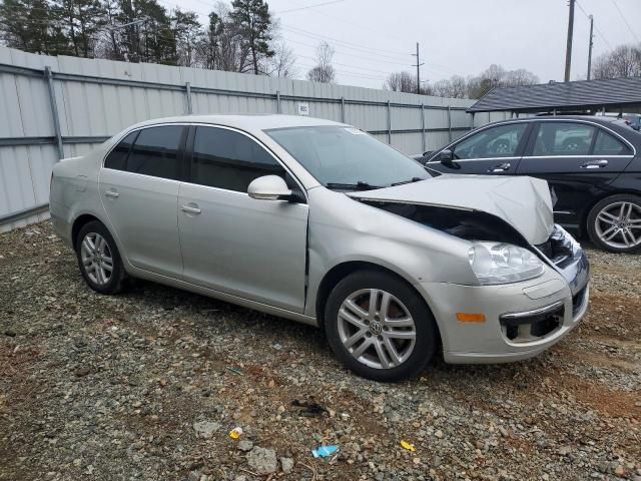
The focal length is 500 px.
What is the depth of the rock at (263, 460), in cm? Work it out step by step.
Edge pixels: (247, 460), (277, 460)
Actual span ≈ 14.3 cm
Apparent span = 277 - 247 = 30 px
Distance = focal length * actual span / apparent span = 500 * 14.3 / 30 = 238.3 cm
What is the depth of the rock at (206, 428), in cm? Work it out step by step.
Edge pixels: (193, 427), (219, 427)
Actual span ≈ 13.7 cm
Apparent span = 219 - 193 = 26 px
Distance = focal length * actual span / apparent span = 500 * 13.7 / 26 = 263.5 cm
